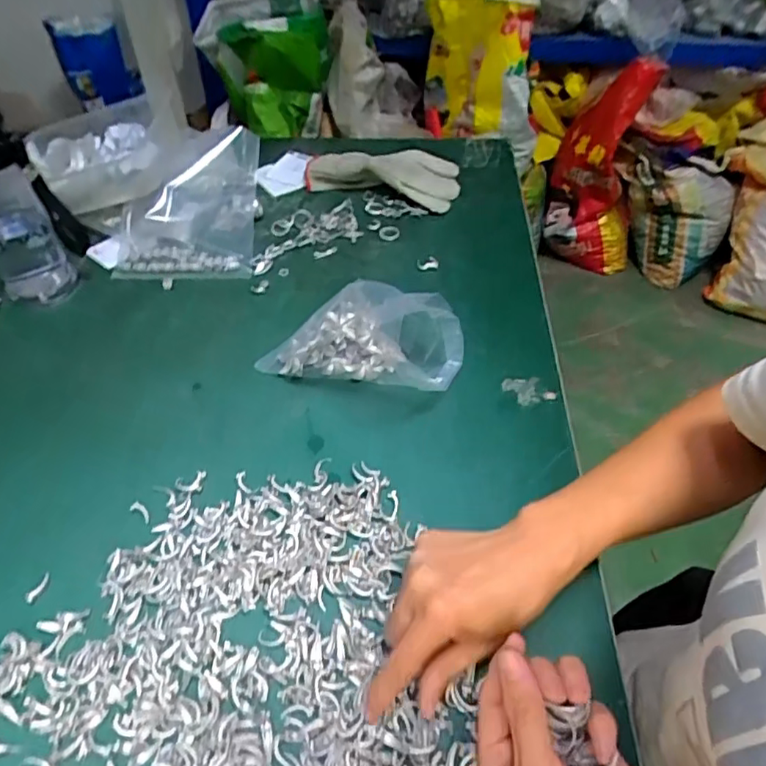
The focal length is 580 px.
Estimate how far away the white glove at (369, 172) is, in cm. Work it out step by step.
Edges: (308, 162), (460, 188)
Real size ~ 19.8 cm
Size in pixels = sqrt((460 - 308)**2 + (188 - 162)**2) = 154 px
Distance from the camera = focal length * real size / size in pixels = 580 * 19.8 / 154 = 74.6 cm
